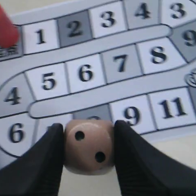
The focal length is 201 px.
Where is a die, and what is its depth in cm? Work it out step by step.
Position in the image: (89, 146)
Endpoints: (89, 119), (89, 174)
Size in the image = 174 - 119 = 55 px
Real size ≈ 2.9 cm
Depth = focal length · real size / size in the image = 201 · 2.9 / 55 = 10.6 cm
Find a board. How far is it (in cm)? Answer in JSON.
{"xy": [89, 69], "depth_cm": 25.8}
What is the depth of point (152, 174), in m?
0.063
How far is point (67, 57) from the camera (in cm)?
26.5
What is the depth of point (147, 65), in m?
0.252
